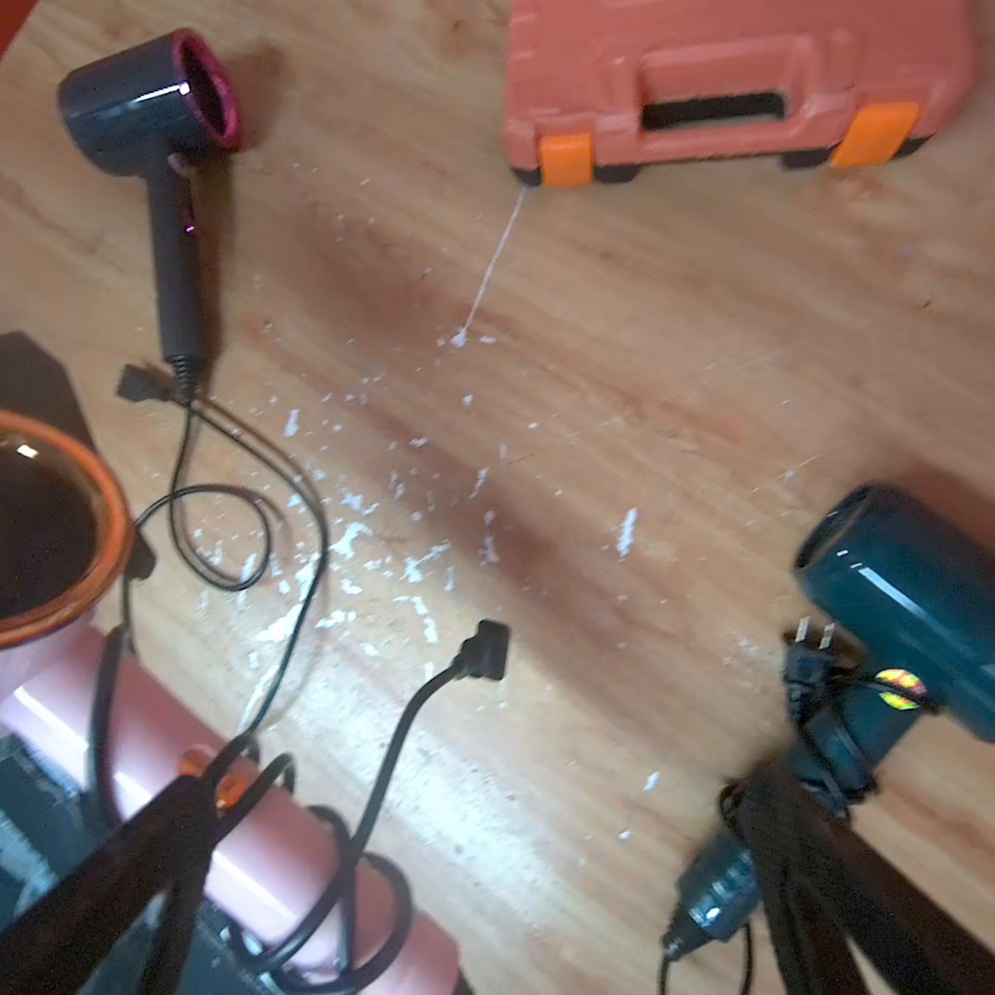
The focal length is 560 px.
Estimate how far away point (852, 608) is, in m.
0.281
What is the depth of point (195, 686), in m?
0.404
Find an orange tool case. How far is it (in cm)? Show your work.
Position in the image: (634, 80)
Endpoints: (505, 92), (966, 92)
Span in the image = 966 - 505 = 461 px
Actual span: about 26.5 cm
Distance from the camera = focal length * actual span / span in the image = 560 * 26.5 / 461 = 32.2 cm
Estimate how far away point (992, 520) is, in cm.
32.0
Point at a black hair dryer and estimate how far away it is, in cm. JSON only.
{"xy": [148, 109], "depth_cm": 41.8}
